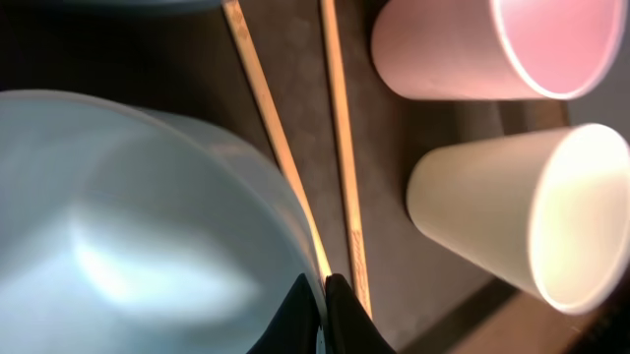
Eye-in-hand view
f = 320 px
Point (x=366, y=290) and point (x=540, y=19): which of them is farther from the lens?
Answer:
point (x=366, y=290)
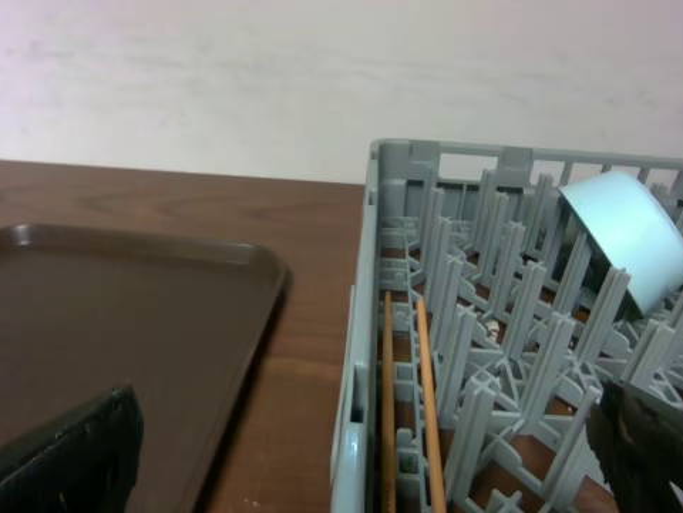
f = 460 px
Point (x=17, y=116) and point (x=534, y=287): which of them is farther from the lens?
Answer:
point (x=17, y=116)
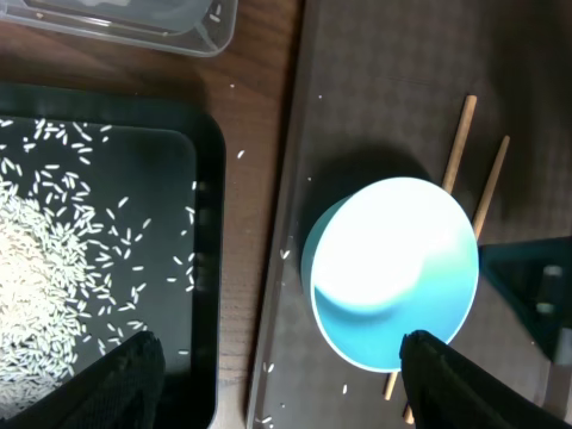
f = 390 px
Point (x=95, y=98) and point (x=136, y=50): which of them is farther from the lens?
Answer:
point (x=136, y=50)
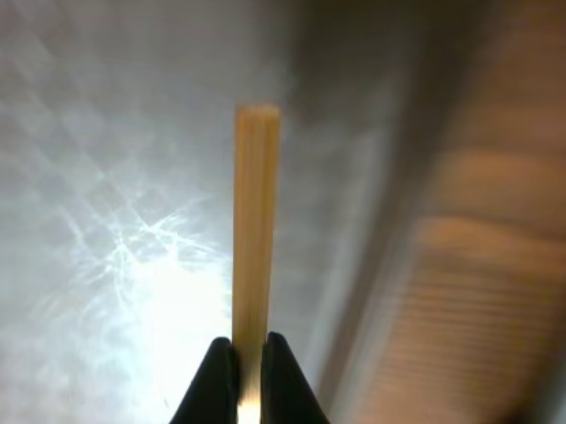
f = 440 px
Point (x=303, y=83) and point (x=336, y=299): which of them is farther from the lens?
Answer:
point (x=336, y=299)
